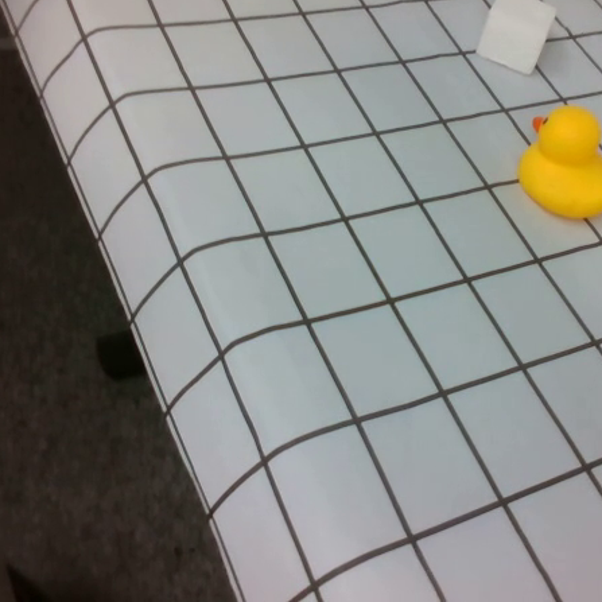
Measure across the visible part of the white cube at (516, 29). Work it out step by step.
Actual size ≈ 3.3 cm
Opposite edges: (488, 18), (544, 41)
Apparent size = √((544 - 488)² + (41 - 18)²) = 61 px
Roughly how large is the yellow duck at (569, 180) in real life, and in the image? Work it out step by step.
Actual size ≈ 5.2 cm
Opposite edges: (546, 118), (584, 217)
Apparent size = √((584 - 546)² + (217 - 118)²) = 106 px
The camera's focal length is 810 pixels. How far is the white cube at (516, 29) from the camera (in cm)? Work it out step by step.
Depth = focal length · actual size / apparent size = 810 · 3.3 / 61 = 43.8 cm
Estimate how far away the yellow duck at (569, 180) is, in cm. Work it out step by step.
Depth = focal length · actual size / apparent size = 810 · 5.2 / 106 = 39.7 cm
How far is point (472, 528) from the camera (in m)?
0.298
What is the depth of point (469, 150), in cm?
42.0
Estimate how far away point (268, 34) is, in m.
0.440
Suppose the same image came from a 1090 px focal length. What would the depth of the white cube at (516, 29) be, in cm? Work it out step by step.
Depth = focal length · actual size / apparent size = 1090 · 3.3 / 61 = 59.0 cm
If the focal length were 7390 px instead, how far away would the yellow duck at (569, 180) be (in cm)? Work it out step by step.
Depth = focal length · actual size / apparent size = 7390 · 5.2 / 106 = 362.5 cm
